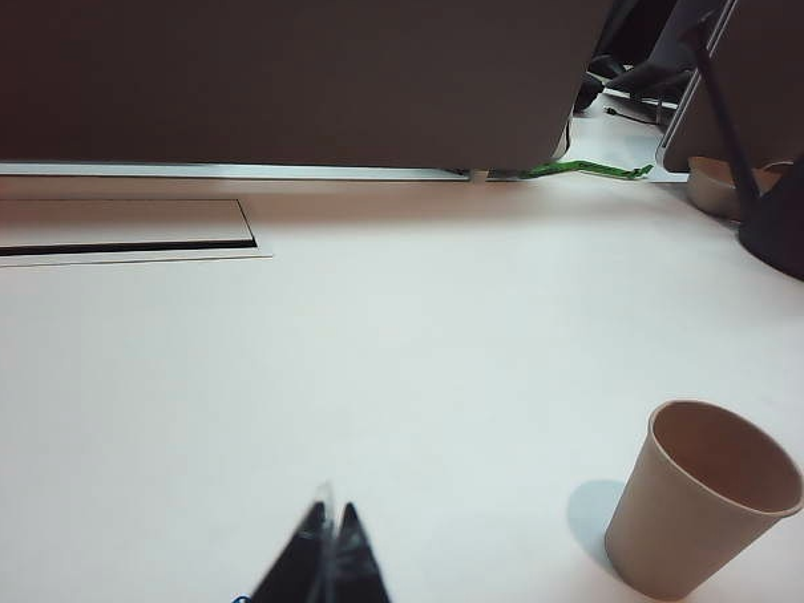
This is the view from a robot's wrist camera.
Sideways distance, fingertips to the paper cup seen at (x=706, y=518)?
15.9 cm to the right
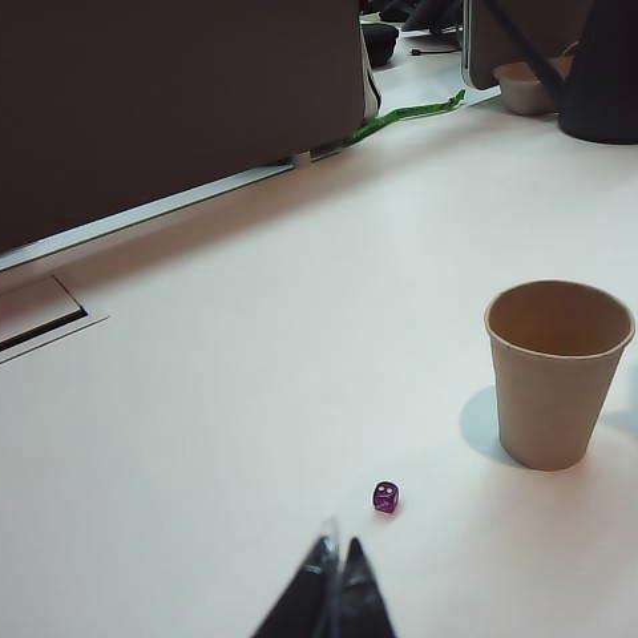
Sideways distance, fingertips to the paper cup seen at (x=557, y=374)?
8.7 cm to the right
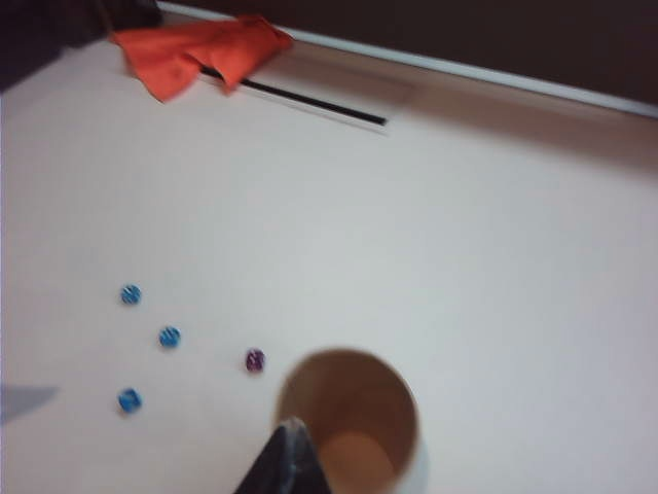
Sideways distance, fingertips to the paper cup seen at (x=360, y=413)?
2.2 cm to the right
